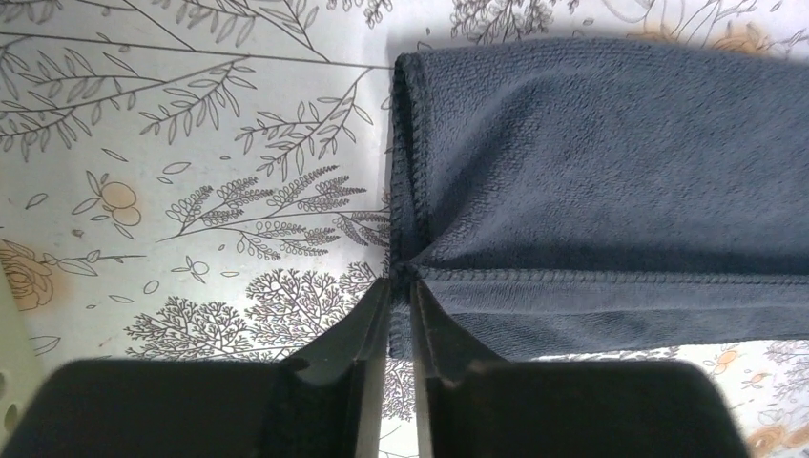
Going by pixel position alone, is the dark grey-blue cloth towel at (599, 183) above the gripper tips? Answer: Yes.
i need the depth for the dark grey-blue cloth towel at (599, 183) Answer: 16.8 centimeters.
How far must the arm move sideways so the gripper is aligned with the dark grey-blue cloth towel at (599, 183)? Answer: Right: 8.2 centimeters.
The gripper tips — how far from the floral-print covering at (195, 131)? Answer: 8.7 centimeters.
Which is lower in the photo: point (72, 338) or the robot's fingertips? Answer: Point (72, 338).
